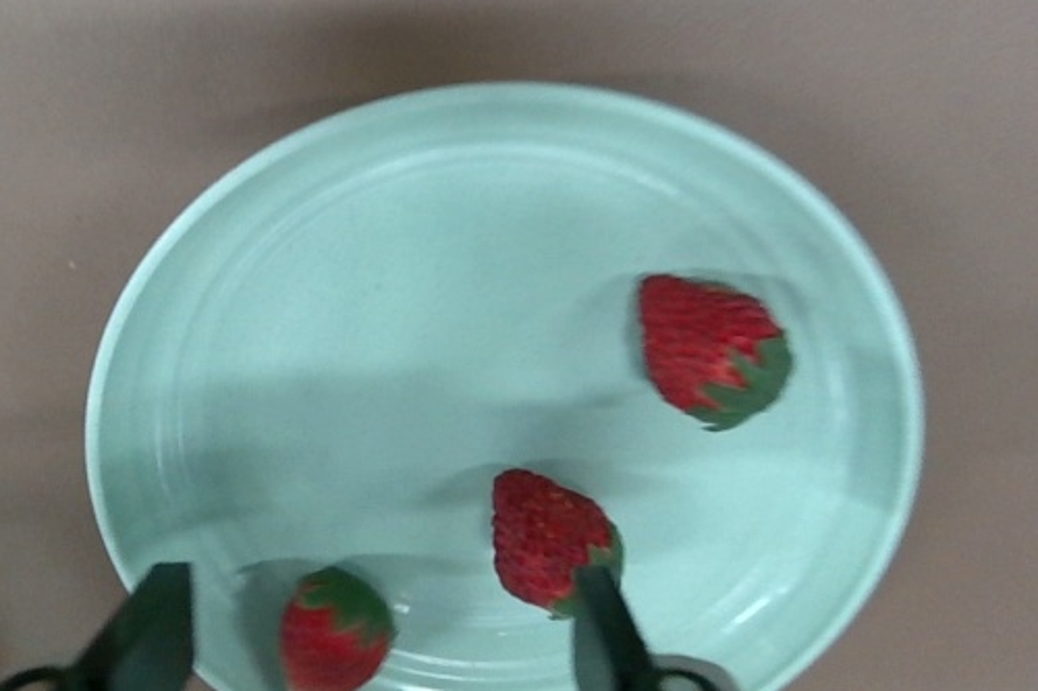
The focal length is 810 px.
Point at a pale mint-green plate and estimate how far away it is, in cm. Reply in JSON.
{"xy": [387, 301], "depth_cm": 19.6}
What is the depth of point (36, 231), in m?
0.196
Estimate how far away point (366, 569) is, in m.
0.227
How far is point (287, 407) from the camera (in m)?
0.207
